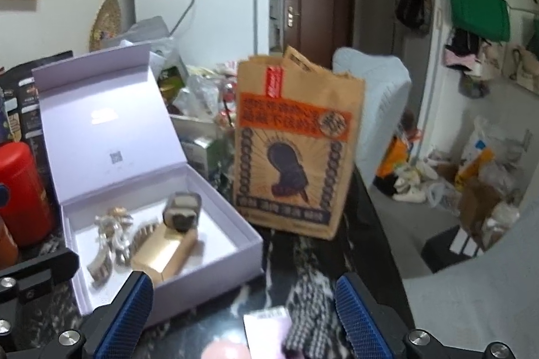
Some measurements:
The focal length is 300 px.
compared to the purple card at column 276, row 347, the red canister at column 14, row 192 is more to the left in this shot.
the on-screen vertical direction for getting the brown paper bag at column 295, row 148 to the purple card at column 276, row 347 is down
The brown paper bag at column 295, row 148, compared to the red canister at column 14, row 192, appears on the right side in the image.
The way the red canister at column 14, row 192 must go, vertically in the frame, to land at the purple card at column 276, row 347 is down.
